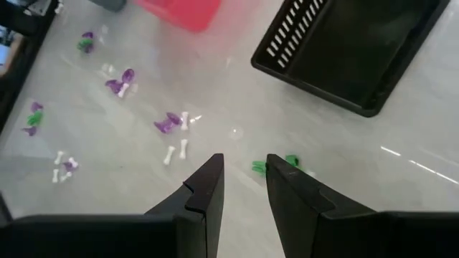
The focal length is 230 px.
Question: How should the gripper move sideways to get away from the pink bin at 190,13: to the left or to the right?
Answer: right

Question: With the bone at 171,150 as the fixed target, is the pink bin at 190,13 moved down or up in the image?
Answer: down

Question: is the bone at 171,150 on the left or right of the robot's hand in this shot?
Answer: left

